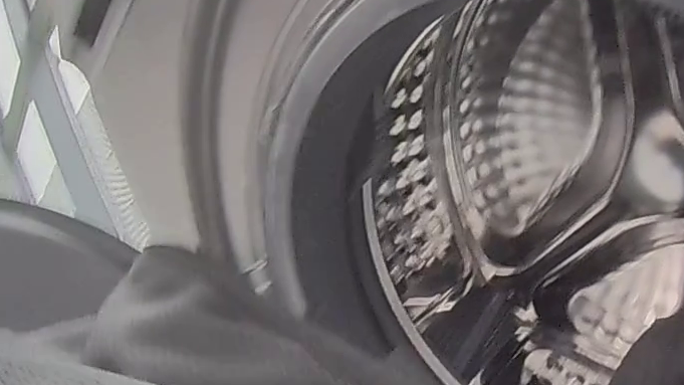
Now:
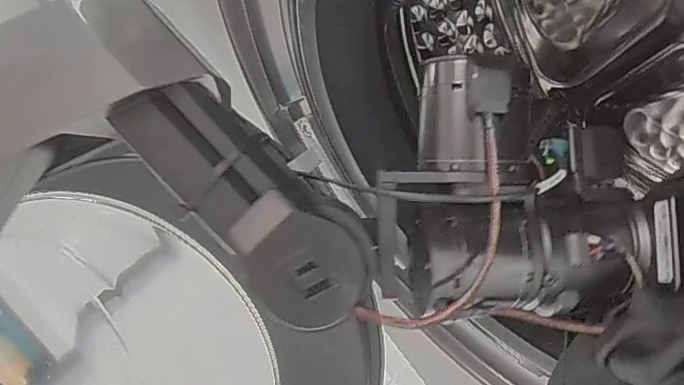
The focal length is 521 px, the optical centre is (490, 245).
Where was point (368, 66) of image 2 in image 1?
[332, 239]
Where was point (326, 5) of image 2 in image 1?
[304, 165]
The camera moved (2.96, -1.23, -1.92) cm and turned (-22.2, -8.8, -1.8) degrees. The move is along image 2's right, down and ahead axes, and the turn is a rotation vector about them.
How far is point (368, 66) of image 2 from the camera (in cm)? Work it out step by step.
In image 1: (332, 239)
Lens distortion: too large to triangulate
Estimated depth ≈ 29.9 cm
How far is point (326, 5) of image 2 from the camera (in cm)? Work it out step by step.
In image 1: (304, 165)
Lens distortion: too large to triangulate
Estimated depth ≈ 23.6 cm
